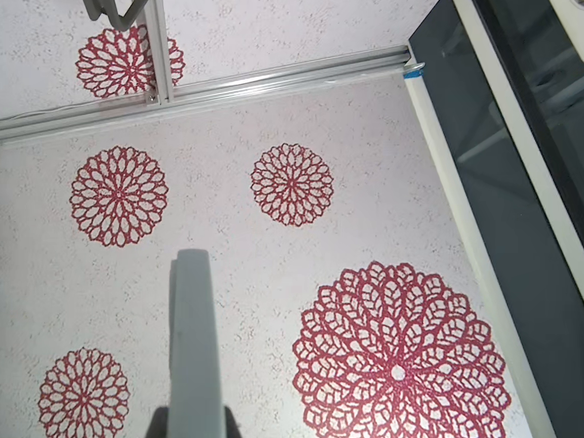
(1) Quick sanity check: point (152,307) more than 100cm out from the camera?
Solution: No
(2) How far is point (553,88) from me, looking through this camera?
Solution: 203.5cm
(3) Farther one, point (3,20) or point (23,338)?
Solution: Point (23,338)
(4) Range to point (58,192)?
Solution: 61.2cm
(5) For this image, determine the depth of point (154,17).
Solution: 50.0cm
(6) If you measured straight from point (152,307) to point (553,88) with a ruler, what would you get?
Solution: 213.5cm
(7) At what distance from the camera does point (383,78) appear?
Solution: 85.7cm
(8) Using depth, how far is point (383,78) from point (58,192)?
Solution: 74.9cm
